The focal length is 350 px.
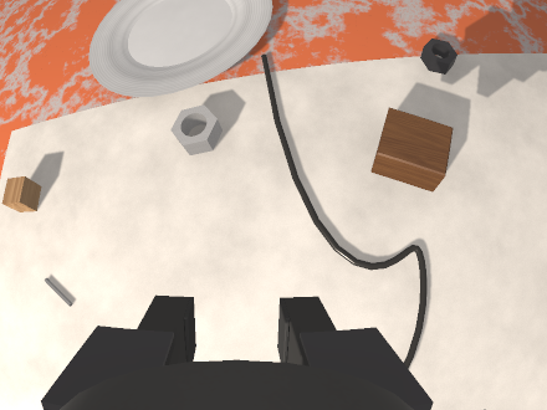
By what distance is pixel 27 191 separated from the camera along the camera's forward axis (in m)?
0.306

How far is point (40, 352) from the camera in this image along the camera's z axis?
0.270 m

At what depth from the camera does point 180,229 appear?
29.6cm

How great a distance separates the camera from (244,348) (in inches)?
10.16

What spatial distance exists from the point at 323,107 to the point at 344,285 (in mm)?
161

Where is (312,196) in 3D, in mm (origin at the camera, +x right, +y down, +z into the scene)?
(32, -7, 292)

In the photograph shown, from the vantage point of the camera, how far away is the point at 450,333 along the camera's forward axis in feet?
0.794

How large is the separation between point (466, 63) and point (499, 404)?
12.80 inches

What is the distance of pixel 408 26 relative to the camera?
342mm

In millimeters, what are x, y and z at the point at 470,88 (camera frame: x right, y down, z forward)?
(201, -113, 308)

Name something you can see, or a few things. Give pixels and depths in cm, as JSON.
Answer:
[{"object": "plate", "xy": [179, 30], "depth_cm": 37.2}, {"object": "nut", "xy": [192, 122], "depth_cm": 32.0}, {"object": "block", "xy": [413, 150], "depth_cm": 25.6}]

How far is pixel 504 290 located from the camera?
9.67 inches

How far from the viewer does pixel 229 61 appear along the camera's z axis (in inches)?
13.05
